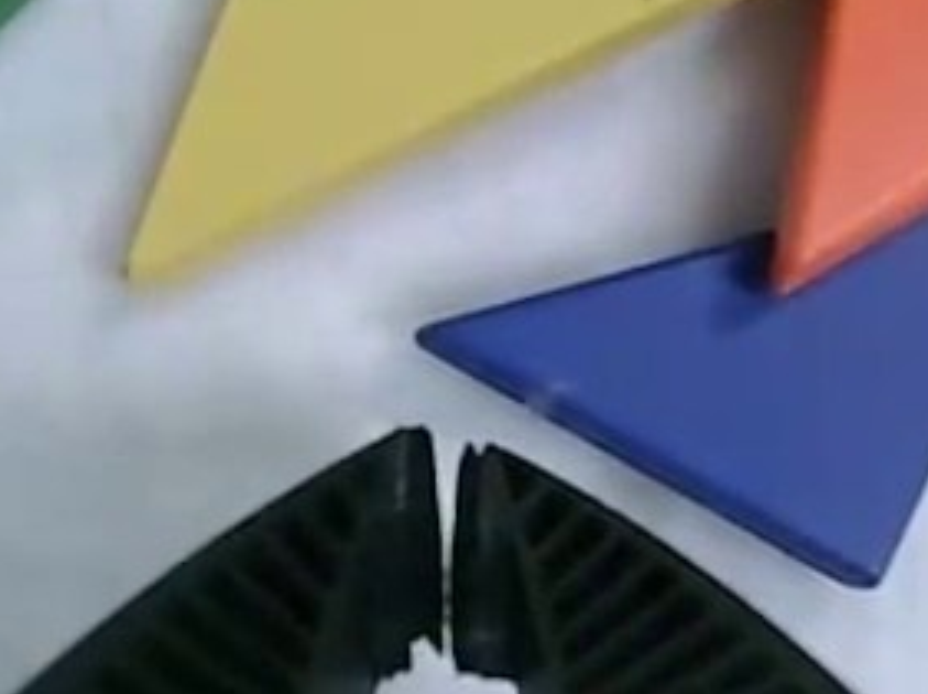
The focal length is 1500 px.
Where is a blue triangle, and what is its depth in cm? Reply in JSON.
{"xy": [800, 411], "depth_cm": 14.0}
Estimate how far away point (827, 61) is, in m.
0.140
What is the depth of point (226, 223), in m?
0.134
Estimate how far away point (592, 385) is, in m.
0.138
